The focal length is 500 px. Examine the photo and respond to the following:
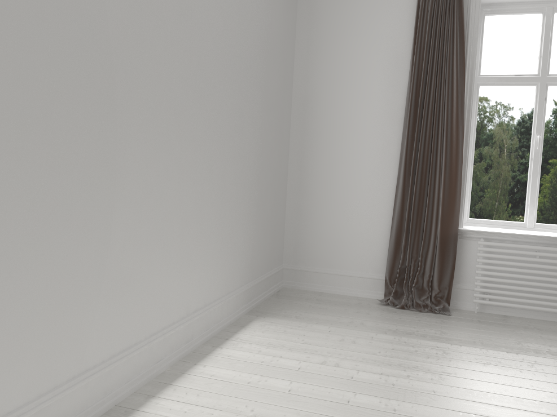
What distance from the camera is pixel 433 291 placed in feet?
13.5

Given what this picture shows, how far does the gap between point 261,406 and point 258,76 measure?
2.34m

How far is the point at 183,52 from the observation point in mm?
2564

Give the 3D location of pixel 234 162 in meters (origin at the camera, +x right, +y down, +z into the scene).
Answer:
(-0.29, -0.31, 3.34)

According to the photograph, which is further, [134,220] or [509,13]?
[509,13]

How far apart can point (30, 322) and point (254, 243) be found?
2253 mm

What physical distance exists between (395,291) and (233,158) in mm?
1857

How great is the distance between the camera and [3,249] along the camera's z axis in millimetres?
1568

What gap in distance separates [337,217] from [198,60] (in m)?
2.17

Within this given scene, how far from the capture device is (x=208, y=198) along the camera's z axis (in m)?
2.99

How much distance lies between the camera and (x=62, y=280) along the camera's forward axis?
1834 millimetres

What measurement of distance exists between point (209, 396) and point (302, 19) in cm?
339

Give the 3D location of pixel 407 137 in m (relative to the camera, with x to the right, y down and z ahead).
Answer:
(1.07, -0.59, 4.14)

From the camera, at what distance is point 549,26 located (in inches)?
165

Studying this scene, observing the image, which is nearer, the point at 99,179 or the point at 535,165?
the point at 99,179

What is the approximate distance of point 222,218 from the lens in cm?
322

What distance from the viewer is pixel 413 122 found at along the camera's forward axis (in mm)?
4144

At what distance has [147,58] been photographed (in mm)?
2254

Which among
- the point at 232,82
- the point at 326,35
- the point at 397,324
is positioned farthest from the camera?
the point at 326,35

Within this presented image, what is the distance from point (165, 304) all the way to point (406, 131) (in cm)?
258

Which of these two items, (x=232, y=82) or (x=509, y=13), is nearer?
(x=232, y=82)

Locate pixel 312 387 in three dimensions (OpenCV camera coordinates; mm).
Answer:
(167, 887, 2476)

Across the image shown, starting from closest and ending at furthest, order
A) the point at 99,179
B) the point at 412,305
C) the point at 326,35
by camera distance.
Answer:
the point at 99,179 → the point at 412,305 → the point at 326,35
